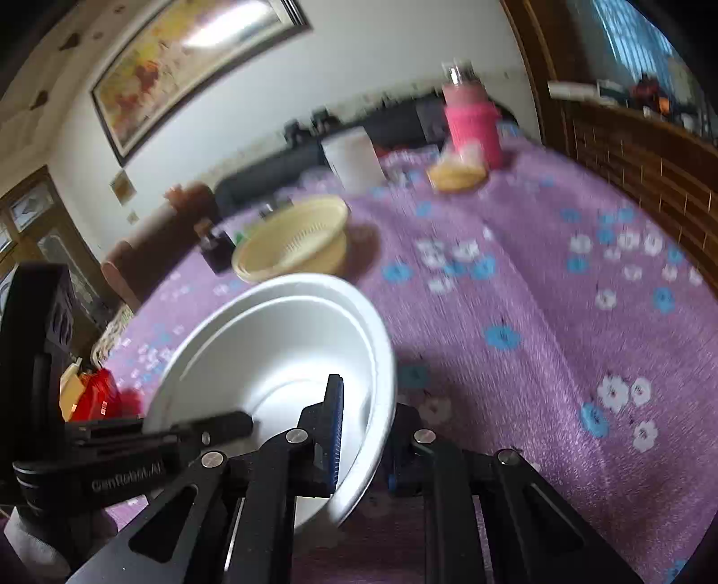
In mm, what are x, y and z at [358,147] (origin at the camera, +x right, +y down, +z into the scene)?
(6, -266, 396)

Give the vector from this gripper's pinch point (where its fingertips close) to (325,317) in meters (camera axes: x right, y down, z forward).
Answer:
(-0.018, -0.032, 0.027)

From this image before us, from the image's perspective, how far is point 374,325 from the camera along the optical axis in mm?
119

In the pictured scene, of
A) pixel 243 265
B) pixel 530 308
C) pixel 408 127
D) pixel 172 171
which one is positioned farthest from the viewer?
pixel 172 171

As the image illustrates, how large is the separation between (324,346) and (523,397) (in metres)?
0.120

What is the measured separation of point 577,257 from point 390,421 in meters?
0.221

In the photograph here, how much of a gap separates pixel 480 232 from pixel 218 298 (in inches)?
13.47

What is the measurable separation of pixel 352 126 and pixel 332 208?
126.7 cm

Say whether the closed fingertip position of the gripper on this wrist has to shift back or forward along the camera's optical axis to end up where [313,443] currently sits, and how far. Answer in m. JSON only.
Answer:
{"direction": "back", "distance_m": 0.050}

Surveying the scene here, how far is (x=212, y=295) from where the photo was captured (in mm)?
377

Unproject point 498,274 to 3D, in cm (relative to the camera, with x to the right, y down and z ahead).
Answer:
(11.6, -2.9, 20.0)

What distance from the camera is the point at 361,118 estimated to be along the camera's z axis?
4.086ft

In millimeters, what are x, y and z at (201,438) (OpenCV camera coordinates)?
(-81, 68, 118)

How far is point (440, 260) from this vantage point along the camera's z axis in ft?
0.793

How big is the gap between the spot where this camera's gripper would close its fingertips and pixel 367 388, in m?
0.009

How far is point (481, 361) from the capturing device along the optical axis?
0.513ft

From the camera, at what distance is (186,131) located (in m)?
1.382

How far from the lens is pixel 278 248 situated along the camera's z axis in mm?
338

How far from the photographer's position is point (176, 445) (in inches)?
3.75

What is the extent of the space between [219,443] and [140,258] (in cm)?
150.3

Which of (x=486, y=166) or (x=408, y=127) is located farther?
(x=408, y=127)

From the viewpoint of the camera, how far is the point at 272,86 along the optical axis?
1.208 meters

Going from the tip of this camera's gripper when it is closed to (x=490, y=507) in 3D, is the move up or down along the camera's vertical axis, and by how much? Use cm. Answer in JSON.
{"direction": "down", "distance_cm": 2.0}

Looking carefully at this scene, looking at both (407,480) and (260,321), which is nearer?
(407,480)

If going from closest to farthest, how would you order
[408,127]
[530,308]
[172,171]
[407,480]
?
1. [407,480]
2. [530,308]
3. [408,127]
4. [172,171]

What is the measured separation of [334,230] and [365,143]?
0.825 feet

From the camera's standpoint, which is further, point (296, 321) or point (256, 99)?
point (256, 99)
